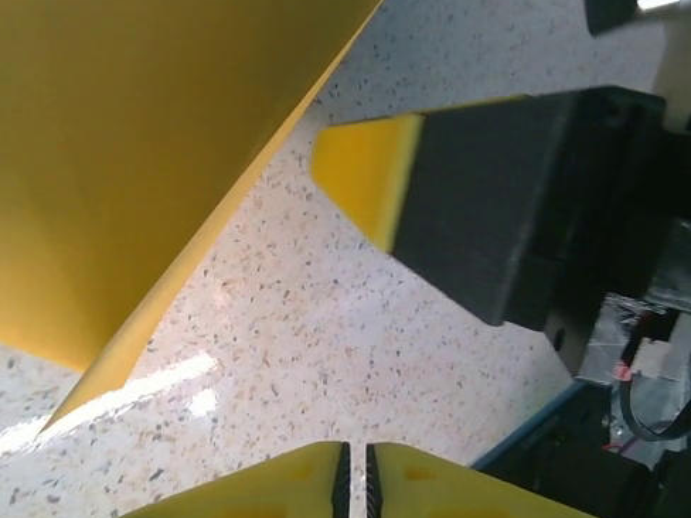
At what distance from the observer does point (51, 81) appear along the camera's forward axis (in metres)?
0.160

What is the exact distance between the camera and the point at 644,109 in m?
0.126

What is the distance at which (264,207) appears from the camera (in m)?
0.213

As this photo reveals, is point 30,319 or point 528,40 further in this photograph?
point 528,40

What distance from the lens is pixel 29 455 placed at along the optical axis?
169 millimetres

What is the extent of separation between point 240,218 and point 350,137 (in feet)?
0.244

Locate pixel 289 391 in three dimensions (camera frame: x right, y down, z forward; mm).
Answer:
(-24, 56, 234)

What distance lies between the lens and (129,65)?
0.174m

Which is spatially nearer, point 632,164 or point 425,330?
point 632,164

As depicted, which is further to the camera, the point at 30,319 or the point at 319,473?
the point at 30,319

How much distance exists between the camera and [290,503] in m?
0.068

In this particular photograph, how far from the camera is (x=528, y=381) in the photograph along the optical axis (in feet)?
1.204

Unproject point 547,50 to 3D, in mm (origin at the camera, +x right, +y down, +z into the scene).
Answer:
(121, -125, 328)

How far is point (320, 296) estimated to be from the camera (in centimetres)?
23.8

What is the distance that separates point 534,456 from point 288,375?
0.220 meters

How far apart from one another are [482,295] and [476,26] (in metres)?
0.197

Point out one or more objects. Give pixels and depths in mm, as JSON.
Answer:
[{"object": "paper", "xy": [111, 139], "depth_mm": 173}]
